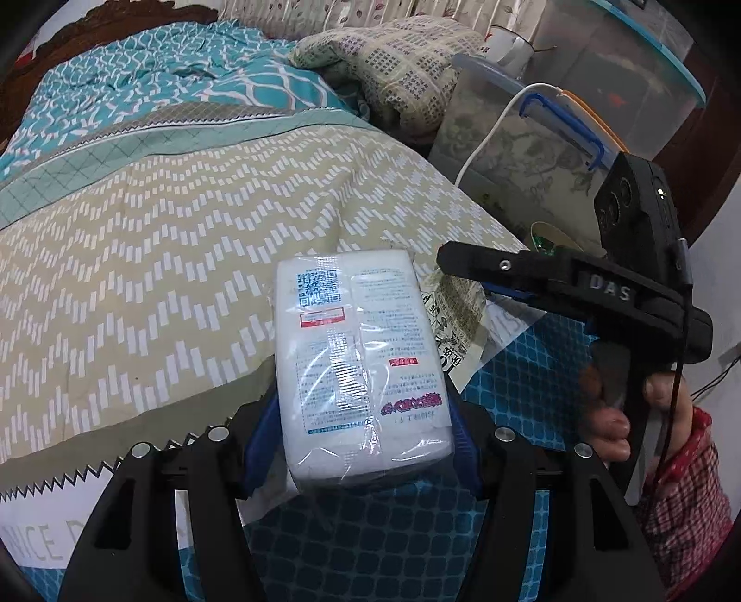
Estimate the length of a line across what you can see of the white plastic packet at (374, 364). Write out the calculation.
True size ≈ 6.0 cm
Endpoints: (277, 375), (438, 358)
Apparent size = √((438 - 277)² + (375 - 358)²) = 162 px
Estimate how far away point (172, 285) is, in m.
0.136
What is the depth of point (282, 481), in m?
0.098
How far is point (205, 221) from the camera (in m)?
0.175
